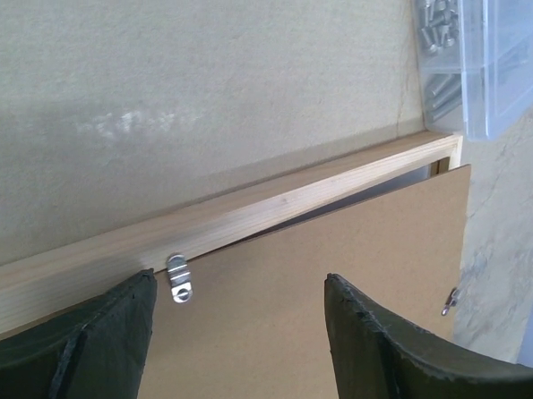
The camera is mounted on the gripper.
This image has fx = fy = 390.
**Can you tell me the distance from the gripper's fingers to the small metal clip at (177,268)?**
0.03 m

**Is the brown backing board at (237,371) less than 0.04 m away from the gripper tips or not?**
no

